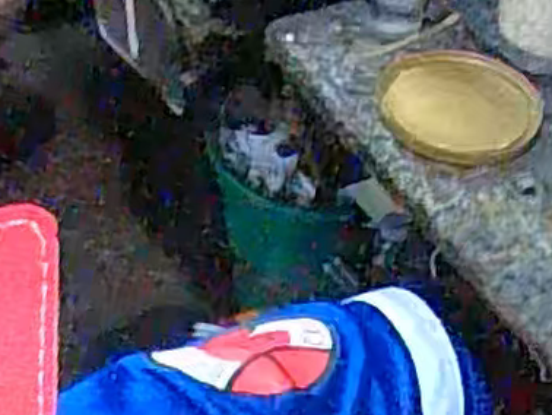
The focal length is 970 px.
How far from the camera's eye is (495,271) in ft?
1.61

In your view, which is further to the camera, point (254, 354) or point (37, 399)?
point (254, 354)

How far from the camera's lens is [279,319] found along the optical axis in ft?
1.90

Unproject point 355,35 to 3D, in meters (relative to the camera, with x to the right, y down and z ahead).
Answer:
(0.053, -0.114, 0.636)

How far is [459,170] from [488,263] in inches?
2.72

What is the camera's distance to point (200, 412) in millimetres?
489

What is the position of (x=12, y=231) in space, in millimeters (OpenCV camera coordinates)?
(-51, 5, 192)

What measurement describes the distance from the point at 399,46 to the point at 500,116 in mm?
96

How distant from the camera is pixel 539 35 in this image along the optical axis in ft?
1.96

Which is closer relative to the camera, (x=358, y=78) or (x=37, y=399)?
(x=37, y=399)

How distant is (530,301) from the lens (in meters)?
0.47

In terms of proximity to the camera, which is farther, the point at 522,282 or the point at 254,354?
the point at 254,354

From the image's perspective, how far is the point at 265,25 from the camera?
633mm

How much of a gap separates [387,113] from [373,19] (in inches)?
4.00

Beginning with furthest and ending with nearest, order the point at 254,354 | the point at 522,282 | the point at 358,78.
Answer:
the point at 358,78, the point at 254,354, the point at 522,282

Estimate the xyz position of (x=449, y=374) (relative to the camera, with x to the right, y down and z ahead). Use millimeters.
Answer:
(103, 100, 578)

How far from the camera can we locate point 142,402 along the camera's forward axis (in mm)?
496

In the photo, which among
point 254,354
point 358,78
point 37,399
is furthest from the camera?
point 358,78

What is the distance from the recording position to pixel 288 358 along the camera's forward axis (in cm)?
52.2

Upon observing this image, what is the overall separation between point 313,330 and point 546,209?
0.15 meters

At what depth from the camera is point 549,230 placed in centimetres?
50.1

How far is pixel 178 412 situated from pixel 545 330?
0.605 ft
